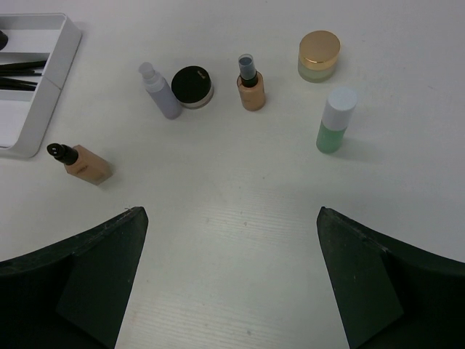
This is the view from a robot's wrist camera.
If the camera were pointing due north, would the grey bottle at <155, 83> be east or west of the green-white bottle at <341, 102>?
west
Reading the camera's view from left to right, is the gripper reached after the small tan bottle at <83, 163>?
yes
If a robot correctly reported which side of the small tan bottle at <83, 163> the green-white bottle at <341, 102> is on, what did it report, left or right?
right
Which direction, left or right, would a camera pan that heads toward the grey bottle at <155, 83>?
left
